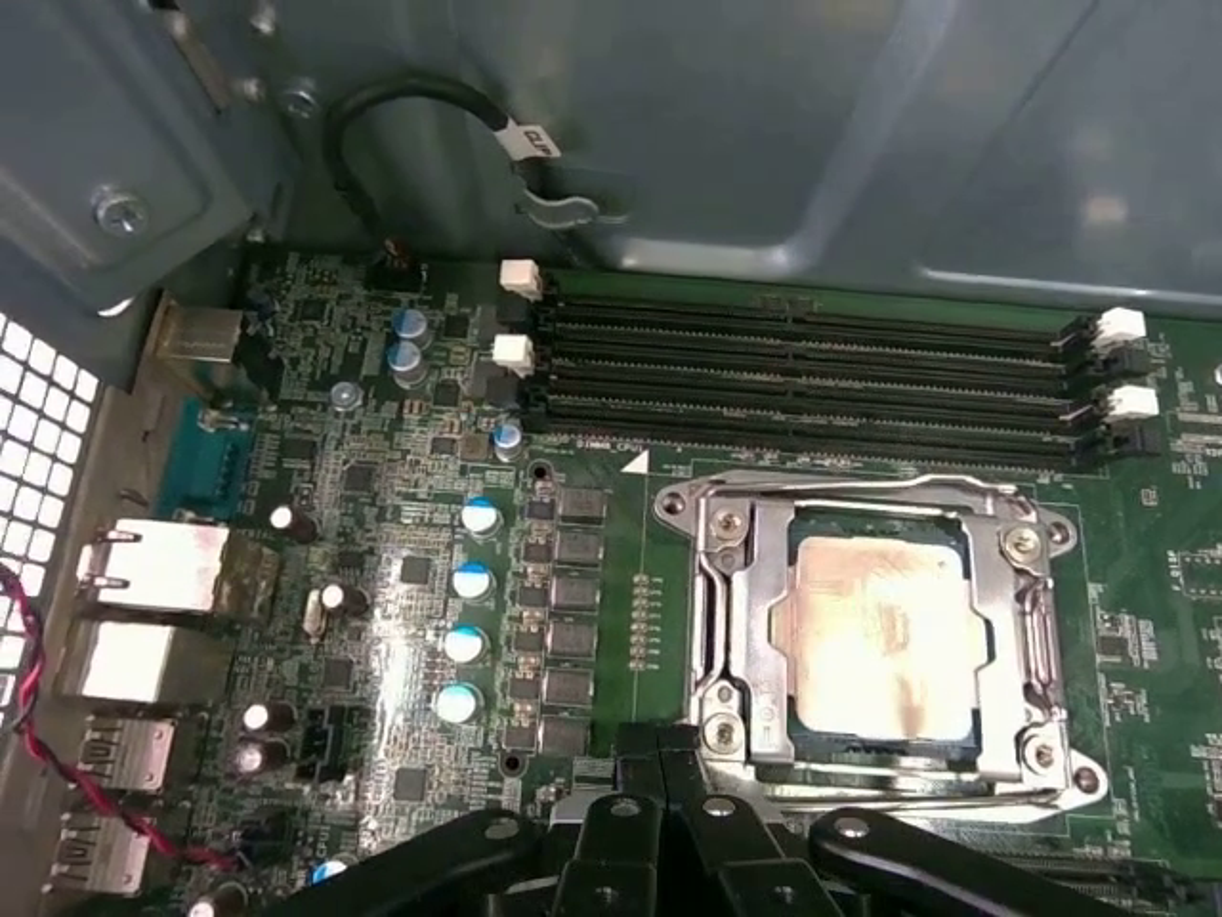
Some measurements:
open gripper how much for the cpu cover, in inches? Say it as you would aloud.
two inches
How much is the distance from the green board near (384, 554) to the cpu cover near (869, 640), in inches? Say it as you would aloud.
four inches
